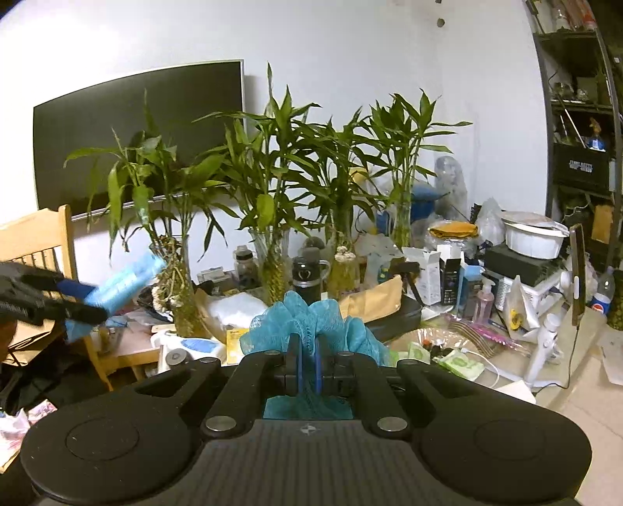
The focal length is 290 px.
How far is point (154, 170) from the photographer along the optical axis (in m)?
0.55

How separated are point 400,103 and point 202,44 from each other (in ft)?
2.85

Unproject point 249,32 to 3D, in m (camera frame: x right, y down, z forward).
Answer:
(-0.257, -1.054, 0.954)

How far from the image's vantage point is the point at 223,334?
0.71 m

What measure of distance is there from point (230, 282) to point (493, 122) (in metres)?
1.47

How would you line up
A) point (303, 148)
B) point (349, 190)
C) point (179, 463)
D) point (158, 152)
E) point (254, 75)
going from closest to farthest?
point (179, 463), point (158, 152), point (303, 148), point (349, 190), point (254, 75)

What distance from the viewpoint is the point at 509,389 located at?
1.478 feet

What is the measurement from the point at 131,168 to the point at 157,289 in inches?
11.40

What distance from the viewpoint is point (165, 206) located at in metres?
0.63

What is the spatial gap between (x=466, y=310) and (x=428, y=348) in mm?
208

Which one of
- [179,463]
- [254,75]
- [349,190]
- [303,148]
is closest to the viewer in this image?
[179,463]

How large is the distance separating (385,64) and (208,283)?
4.565 ft

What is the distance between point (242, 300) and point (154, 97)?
0.86 m

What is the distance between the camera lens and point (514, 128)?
101.9 centimetres

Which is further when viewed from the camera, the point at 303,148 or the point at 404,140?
the point at 404,140

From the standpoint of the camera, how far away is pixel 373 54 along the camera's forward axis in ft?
3.88

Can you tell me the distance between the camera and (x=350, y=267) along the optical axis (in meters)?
0.87

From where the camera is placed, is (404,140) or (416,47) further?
(416,47)

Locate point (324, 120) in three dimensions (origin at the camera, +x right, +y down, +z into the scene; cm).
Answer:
(7.7, -69.4, 122.5)

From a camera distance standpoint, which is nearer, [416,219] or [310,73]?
[310,73]

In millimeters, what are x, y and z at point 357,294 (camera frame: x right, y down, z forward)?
(127, 62, 734)

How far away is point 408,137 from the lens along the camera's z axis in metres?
0.79

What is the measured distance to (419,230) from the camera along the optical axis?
1196 millimetres
